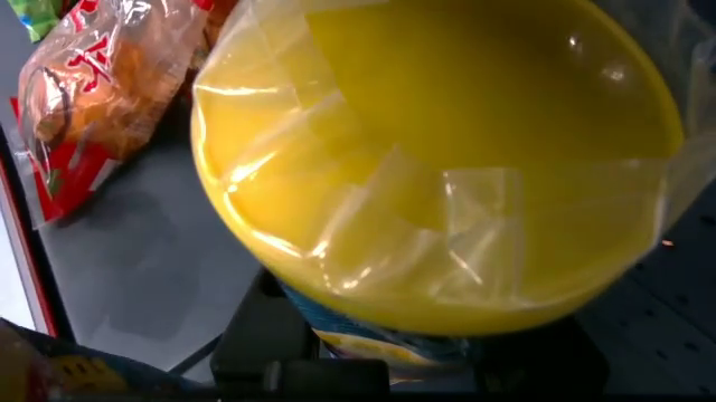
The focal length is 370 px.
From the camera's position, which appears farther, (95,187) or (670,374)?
(95,187)

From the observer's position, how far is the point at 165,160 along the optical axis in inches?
12.85

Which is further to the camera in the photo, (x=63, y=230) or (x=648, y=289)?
(x=63, y=230)

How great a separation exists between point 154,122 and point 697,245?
0.367m

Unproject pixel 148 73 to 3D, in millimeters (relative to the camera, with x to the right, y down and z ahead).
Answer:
(-157, -98, 278)

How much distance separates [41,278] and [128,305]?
0.072m

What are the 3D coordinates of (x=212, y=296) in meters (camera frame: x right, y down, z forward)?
(-0.100, 0.066, 0.258)

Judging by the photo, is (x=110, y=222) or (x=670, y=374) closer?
(x=670, y=374)

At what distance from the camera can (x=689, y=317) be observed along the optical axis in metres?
0.197

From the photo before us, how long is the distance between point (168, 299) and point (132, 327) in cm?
2.7

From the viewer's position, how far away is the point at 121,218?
29.3 cm

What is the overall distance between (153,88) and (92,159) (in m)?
0.076

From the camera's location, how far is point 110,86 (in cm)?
27.0

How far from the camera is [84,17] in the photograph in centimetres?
30.6

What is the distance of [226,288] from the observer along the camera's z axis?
261 millimetres

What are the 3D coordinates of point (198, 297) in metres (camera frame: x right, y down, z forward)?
(-0.110, 0.067, 0.258)

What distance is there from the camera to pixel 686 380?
8.60 inches

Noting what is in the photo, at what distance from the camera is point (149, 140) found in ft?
1.110

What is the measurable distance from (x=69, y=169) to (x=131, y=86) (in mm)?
82

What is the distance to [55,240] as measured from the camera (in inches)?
11.09
